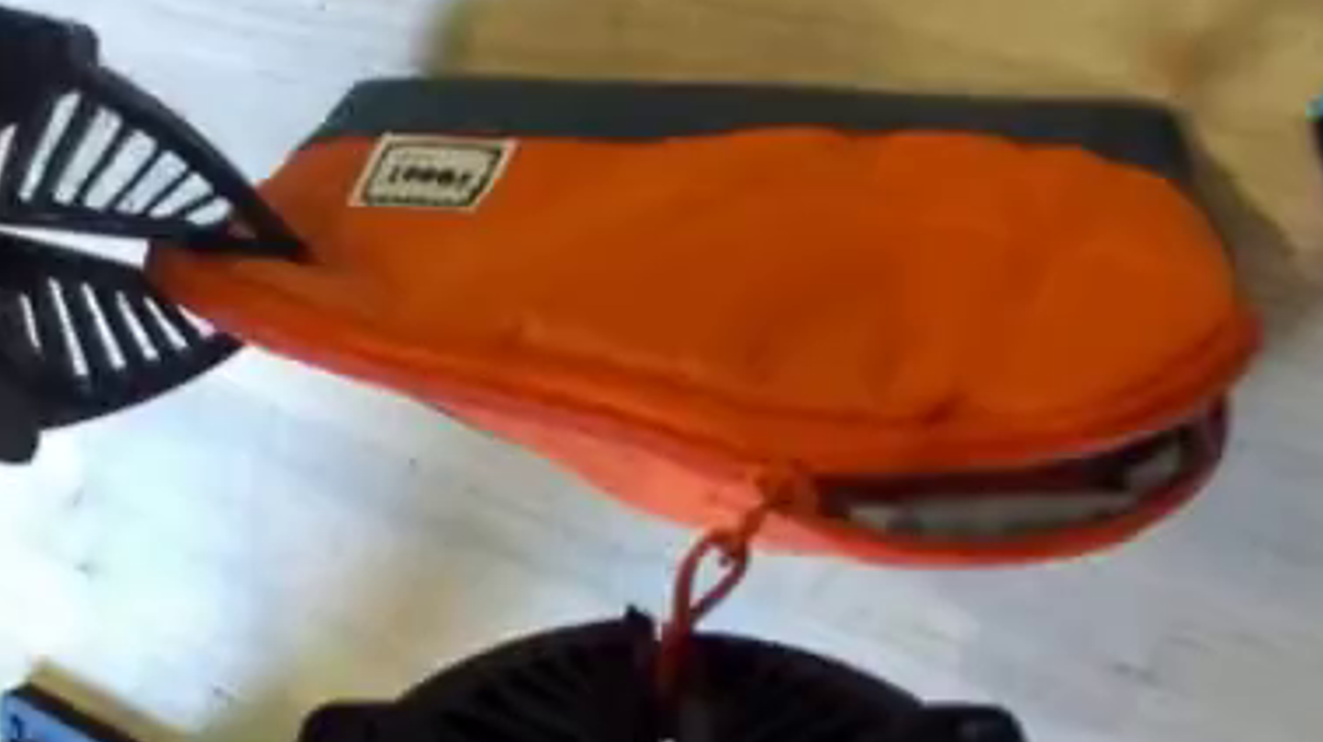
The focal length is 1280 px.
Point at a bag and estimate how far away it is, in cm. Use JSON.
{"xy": [862, 313], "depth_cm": 22.0}
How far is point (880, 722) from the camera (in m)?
0.150
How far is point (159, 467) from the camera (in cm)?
42.9
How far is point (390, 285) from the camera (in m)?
0.263
